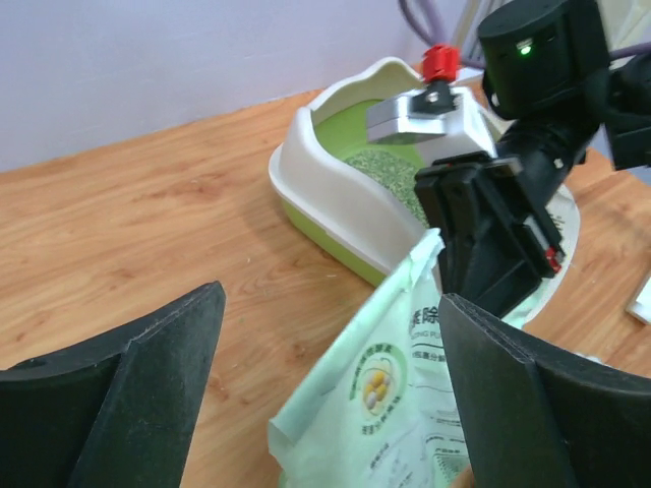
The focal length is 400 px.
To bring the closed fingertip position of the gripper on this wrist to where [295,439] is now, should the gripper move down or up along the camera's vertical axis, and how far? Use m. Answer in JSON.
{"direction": "down", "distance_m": 0.071}

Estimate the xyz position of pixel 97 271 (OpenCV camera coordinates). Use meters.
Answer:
(-0.275, 0.028, 0.461)

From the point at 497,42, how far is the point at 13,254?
54.3 cm

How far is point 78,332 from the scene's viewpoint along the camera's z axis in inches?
16.34

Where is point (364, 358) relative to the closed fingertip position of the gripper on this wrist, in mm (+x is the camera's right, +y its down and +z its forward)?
(17, 37, 51)

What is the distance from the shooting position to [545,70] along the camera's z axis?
0.827ft

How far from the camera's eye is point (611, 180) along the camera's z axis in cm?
69.2

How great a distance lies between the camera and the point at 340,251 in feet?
1.569

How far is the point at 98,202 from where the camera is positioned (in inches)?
20.64

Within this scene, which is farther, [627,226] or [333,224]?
[627,226]

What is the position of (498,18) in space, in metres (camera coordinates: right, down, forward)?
(0.110, -0.151, 0.260)

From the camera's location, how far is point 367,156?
2.079ft

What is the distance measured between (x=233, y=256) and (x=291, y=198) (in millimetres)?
112

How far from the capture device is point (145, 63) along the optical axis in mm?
545

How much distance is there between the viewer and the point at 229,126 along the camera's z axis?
2.151 feet

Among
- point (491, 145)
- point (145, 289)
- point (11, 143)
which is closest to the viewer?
point (491, 145)

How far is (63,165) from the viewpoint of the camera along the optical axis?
0.558 meters

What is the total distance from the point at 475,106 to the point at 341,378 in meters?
0.182

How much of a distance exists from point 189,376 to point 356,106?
532mm

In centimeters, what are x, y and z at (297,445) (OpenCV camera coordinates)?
(-1.6, 9.3, 18.5)

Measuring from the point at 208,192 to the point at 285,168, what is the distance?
0.160 metres

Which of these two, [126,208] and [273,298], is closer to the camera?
[273,298]

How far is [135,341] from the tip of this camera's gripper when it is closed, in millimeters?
75

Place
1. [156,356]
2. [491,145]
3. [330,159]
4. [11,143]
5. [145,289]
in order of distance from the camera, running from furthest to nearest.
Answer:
1. [11,143]
2. [145,289]
3. [330,159]
4. [491,145]
5. [156,356]

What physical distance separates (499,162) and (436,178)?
0.134 feet

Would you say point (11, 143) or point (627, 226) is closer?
point (11, 143)

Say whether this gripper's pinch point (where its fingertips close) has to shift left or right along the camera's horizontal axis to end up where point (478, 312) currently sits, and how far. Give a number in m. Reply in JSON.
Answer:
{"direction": "right", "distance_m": 0.044}
